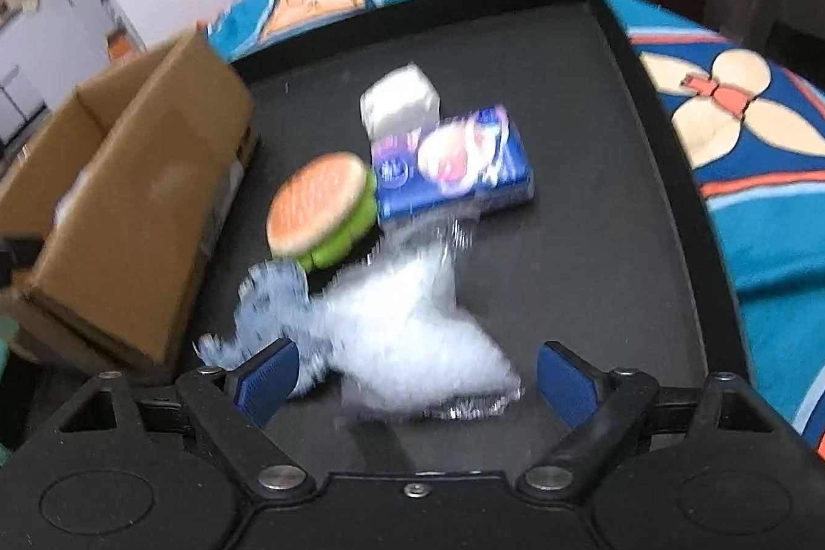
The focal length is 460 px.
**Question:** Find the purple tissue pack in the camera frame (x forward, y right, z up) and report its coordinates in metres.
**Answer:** 0.206, 0.025, 0.035

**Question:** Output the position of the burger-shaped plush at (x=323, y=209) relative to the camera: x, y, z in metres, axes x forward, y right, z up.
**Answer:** 0.202, -0.042, 0.012

